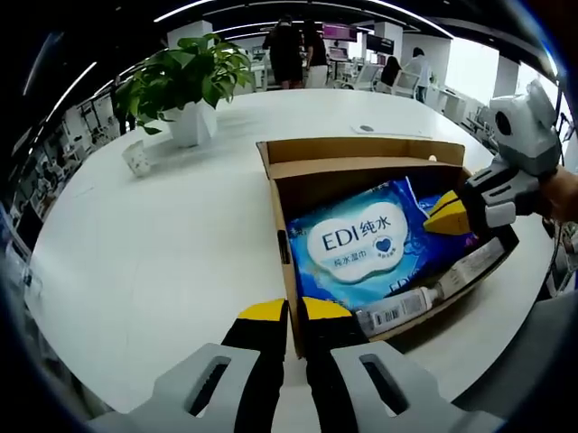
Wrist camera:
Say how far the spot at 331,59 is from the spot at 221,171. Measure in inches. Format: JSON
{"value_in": 133.3}

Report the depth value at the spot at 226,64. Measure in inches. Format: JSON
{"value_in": 14.4}

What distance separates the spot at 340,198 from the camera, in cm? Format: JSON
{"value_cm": 19.8}

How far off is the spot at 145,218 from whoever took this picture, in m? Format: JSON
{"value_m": 0.277}

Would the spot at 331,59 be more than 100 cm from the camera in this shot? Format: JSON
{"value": true}

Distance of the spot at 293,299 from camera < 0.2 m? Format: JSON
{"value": true}

